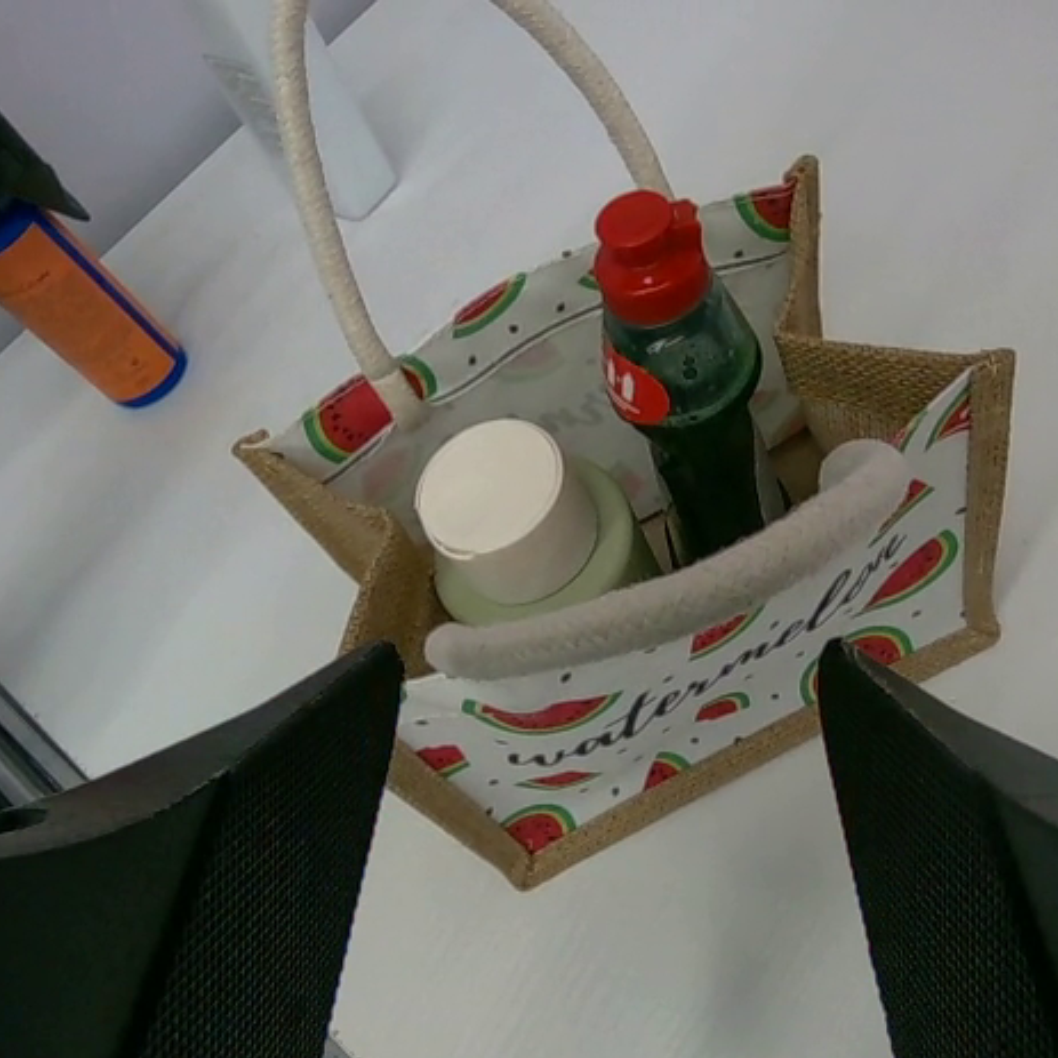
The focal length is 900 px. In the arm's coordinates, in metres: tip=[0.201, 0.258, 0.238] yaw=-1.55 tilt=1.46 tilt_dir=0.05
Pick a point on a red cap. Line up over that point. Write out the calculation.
Red cap: at (650, 268)
Going straight down, the gripper lands at: (781, 907)
Error right in the picture ~ 0.003 m
Error up in the picture ~ 0.124 m
Picture right, in the arm's axes = (cos(yaw), sin(yaw)) = (cos(-1.55), sin(-1.55)) = (0.021, -1.000)
Picture up, in the arm's axes = (-sin(yaw), cos(yaw)) = (1.000, 0.021)
Move = error right * picture right + error up * picture up = 0.003 * (0.021, -1.000) + 0.124 * (1.000, 0.021) = (0.124, 0.000) m
Target = tip + move = (0.201, 0.258) + (0.124, 0.000) = (0.325, 0.258) m
Distance to move = sqrt(0.124**2 + 0.000**2) = 0.124 m
Lined up before the move (within 0.02 m)? 0.124 >= 0.02, so no
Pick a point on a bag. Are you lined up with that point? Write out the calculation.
Bag: at (558, 730)
Going straight down, the gripper lands at: (781, 907)
Error right in the picture ~ -0.049 m
Error up in the picture ~ 0.034 m
Picture right, in the arm's axes = (cos(yaw), sin(yaw)) = (cos(-1.55), sin(-1.55)) = (0.021, -1.000)
Picture up, in the arm's axes = (-sin(yaw), cos(yaw)) = (1.000, 0.021)
Move = error right * picture right + error up * picture up = -0.049 * (0.021, -1.000) + 0.034 * (1.000, 0.021) = (0.033, 0.050) m
Target = tip + move = (0.201, 0.258) + (0.033, 0.050) = (0.234, 0.308) m
Distance to move = sqrt(0.033**2 + 0.050**2) = 0.060 m
Lined up (within 0.02 m)? 0.060 >= 0.02, so no
